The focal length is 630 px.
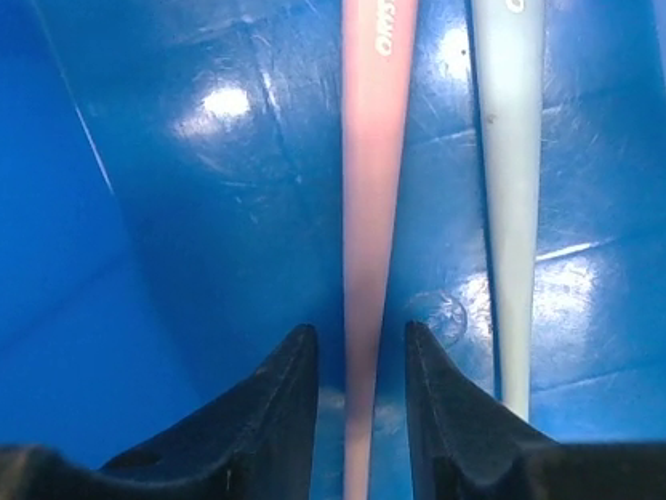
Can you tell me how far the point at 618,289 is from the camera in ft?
0.470

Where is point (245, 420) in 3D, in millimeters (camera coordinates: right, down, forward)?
(-12, 24, 91)

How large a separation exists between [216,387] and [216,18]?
8.6 cm

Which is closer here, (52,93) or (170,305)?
(52,93)

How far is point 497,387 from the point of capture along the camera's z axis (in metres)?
0.153

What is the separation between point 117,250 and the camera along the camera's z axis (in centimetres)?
14.1

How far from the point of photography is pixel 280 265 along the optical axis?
147mm

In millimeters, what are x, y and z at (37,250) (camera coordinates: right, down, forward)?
(-52, 0, 116)

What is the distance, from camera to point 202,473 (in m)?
0.064

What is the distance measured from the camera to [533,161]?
5.16 inches

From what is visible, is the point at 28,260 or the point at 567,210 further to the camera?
the point at 567,210

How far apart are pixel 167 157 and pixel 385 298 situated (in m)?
0.058

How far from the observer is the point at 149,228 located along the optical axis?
0.147 m

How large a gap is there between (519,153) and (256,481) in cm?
8.6

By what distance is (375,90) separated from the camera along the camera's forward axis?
12.3 cm

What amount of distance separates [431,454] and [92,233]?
90mm

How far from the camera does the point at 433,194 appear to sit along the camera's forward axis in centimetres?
14.0

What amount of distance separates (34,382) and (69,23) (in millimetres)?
74

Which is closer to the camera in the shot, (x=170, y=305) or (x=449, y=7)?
(x=449, y=7)

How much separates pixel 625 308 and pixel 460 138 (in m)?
0.058

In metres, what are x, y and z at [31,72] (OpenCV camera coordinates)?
(-0.058, -0.034, 0.126)
